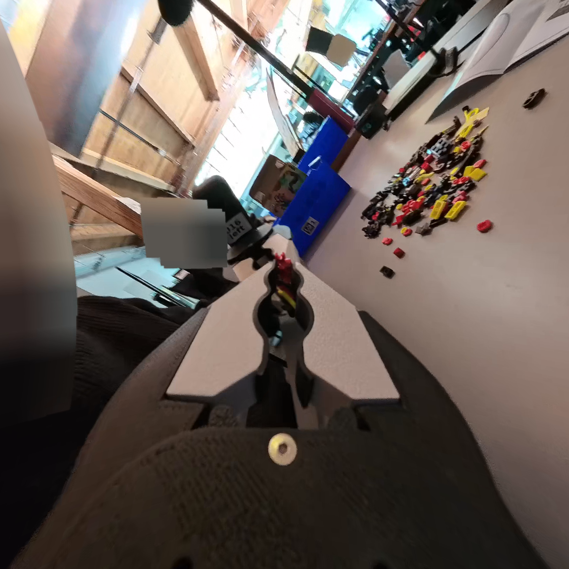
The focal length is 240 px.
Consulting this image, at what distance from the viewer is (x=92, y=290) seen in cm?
373.3

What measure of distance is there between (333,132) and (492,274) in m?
0.891

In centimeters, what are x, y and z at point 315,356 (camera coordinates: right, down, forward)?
(1.0, 2.3, 7.5)

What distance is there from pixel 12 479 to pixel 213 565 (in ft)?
0.784

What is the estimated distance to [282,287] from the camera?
14.8 centimetres

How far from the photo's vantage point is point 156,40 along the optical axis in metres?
2.815

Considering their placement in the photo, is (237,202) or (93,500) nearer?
(93,500)

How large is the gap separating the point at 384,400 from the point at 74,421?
0.263 metres

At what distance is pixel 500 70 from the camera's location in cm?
26.3

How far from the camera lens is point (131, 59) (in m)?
3.082

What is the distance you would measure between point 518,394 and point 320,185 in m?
0.539

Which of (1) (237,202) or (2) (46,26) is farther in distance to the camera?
(2) (46,26)

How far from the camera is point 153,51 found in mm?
3422

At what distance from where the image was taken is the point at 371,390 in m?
0.065

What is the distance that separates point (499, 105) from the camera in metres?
0.239

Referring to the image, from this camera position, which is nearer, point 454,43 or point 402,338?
point 402,338

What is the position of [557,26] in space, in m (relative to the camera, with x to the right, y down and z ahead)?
(0.250, -0.237, 0.219)

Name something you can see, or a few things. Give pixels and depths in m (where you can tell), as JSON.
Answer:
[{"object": "open booklet", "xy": [492, 46], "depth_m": 0.279}, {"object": "assembly", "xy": [287, 297]}]
